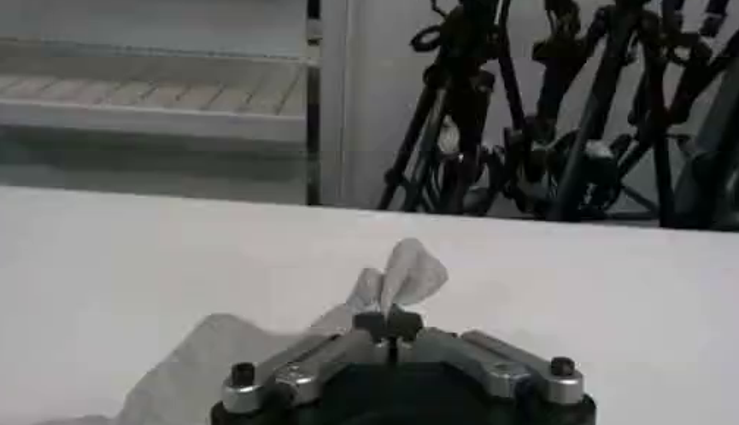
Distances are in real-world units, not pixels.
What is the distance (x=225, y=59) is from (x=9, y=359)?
915mm

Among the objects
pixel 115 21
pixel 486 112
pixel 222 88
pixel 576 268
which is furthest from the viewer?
pixel 115 21

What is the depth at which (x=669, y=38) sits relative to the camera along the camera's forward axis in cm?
90.0

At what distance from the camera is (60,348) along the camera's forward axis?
0.248 meters

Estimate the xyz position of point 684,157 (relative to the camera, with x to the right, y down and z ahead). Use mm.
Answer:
(695, -121, 1058)

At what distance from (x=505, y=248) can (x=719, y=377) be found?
147 millimetres

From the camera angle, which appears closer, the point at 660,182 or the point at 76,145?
the point at 660,182

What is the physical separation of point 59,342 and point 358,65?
1.002 m

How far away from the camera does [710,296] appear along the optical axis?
1.039 ft

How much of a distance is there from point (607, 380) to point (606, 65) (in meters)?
0.729

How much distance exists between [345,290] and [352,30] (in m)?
0.936

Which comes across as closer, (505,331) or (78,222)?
(505,331)

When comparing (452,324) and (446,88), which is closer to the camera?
(452,324)

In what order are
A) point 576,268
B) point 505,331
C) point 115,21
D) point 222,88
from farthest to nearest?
point 115,21, point 222,88, point 576,268, point 505,331

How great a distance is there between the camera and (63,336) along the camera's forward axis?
0.837ft

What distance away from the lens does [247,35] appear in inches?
41.52

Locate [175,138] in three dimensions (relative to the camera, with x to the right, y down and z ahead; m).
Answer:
(-0.452, -0.172, 1.133)

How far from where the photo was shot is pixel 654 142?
96.0 cm

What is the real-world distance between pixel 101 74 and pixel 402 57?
63.5 centimetres

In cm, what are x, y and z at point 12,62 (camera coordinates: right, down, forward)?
(-70.3, -29.5, 95.8)

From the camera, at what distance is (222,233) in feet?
1.149

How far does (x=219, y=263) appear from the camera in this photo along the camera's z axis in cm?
32.0

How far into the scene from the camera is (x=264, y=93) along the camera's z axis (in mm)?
877
